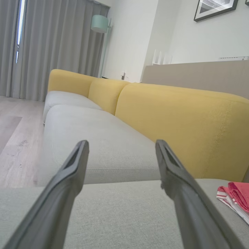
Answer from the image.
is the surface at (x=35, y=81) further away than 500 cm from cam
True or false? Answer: False
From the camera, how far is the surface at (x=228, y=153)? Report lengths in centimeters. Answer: 70.3 cm
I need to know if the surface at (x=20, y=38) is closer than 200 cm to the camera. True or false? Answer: False
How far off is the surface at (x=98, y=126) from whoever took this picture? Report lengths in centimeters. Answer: 90.8 cm
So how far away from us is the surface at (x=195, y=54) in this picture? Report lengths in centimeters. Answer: 159.7 cm
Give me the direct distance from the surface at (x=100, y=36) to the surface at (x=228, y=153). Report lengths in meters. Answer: 3.480 m
